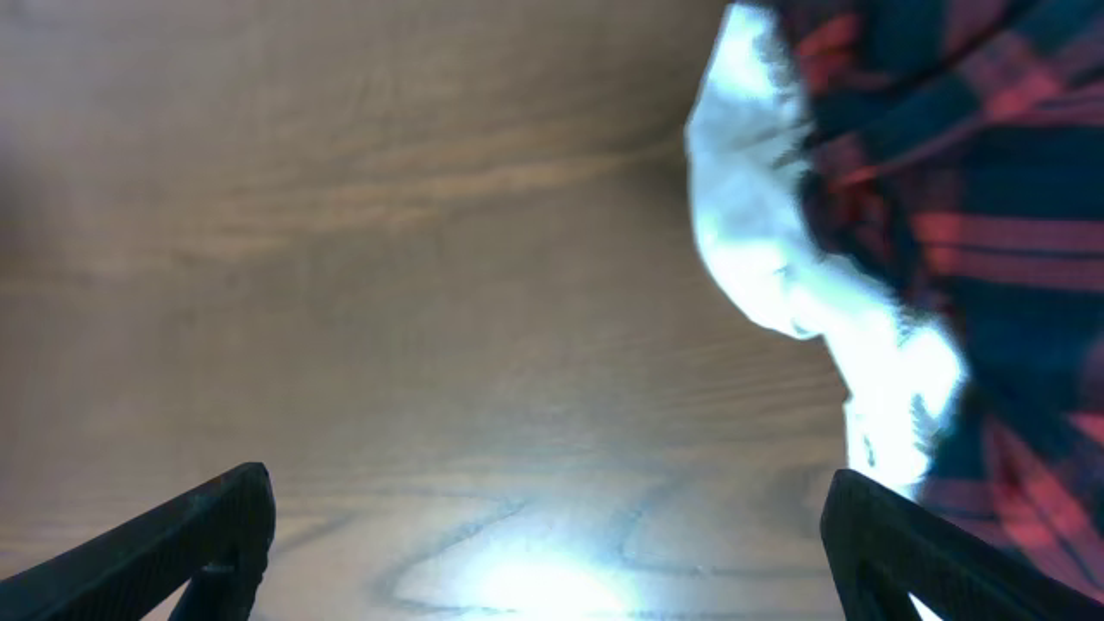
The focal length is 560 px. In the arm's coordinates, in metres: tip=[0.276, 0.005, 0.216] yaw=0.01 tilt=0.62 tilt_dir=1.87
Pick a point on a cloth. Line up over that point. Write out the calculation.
Cloth: at (953, 188)
Where the gripper would land: (627, 435)
Gap right in the image ≈ 0.143 m
Gap up in the image ≈ 0.109 m
Image right, in the arm's axes = (cos(yaw), sin(yaw)) = (cos(0.01), sin(0.01)) = (1.000, 0.010)
Image up, in the arm's axes = (-sin(yaw), cos(yaw)) = (-0.010, 1.000)
Move = gap right × image right + gap up × image up = 0.143 × (1.000, 0.010) + 0.109 × (-0.010, 1.000) = (0.142, 0.110) m
Target = tip + move = (0.276, 0.005) + (0.142, 0.110) = (0.418, 0.115) m
Length of the move = √(0.142² + 0.110²) = 0.180 m
Lined up already (within 0.02 m)? 0.180 ≥ 0.02, so no
